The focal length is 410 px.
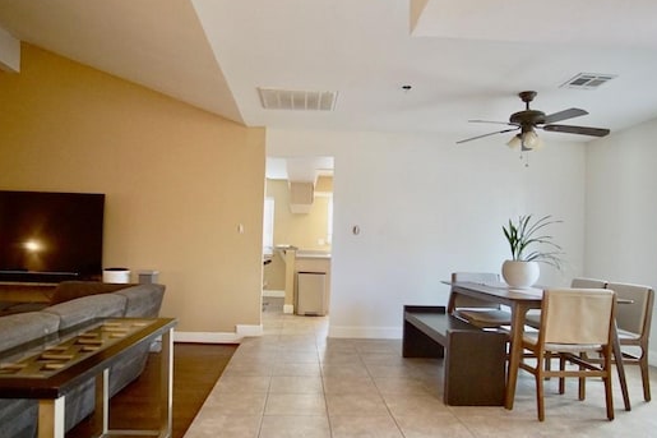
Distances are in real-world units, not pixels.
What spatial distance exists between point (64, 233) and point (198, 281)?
1.55 metres

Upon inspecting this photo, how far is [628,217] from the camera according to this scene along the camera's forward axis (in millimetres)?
4518

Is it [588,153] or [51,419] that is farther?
[588,153]

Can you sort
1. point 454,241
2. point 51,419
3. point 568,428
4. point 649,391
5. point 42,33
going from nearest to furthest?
point 51,419 < point 568,428 < point 649,391 < point 42,33 < point 454,241

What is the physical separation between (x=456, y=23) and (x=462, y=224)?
325 centimetres

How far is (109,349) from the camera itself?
1580 millimetres

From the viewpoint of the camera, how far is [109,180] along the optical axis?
187 inches

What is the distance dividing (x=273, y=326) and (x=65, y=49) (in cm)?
393

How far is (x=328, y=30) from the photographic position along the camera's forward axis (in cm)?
278

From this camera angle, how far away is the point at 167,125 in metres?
4.83

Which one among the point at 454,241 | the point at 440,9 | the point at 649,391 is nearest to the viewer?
the point at 440,9

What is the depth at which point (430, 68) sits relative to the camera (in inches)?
129

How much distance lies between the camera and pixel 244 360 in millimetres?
3780

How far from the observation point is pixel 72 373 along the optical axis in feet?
4.13

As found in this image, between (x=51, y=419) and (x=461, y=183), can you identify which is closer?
(x=51, y=419)

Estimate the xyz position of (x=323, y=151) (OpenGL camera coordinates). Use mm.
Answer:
(-63, 818, -5048)

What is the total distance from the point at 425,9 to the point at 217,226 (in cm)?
347

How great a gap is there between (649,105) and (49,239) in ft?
20.6

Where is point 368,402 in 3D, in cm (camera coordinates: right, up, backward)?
(28, -130, -282)

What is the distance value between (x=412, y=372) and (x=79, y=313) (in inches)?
105

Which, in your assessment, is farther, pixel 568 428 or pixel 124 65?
pixel 124 65

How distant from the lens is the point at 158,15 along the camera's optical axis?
112 inches

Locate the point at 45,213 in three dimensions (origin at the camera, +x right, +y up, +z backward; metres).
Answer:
(-3.15, 0.05, -4.53)
